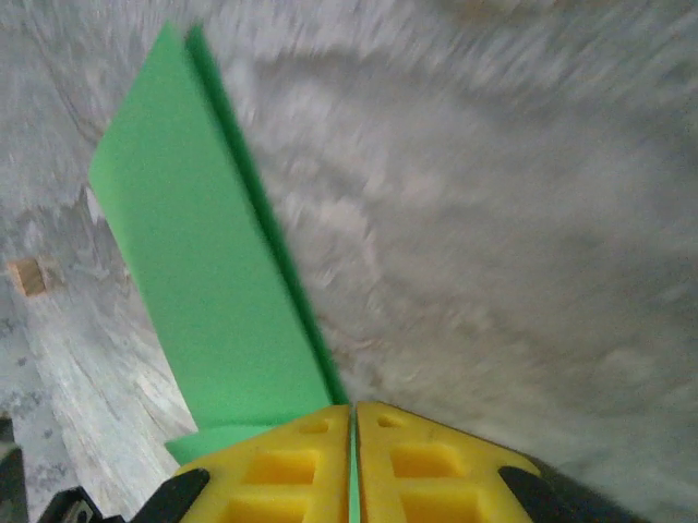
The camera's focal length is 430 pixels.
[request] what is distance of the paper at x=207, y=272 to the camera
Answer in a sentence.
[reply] From the lens, the paper at x=207, y=272 is about 13.0 cm away.
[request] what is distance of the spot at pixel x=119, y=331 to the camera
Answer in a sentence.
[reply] From the lens, the spot at pixel x=119, y=331 is about 22.5 cm away.
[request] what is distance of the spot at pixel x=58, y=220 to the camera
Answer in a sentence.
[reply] From the lens, the spot at pixel x=58, y=220 is about 25.7 cm away.
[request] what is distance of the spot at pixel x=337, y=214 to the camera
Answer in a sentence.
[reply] From the lens, the spot at pixel x=337, y=214 is about 8.3 cm away.
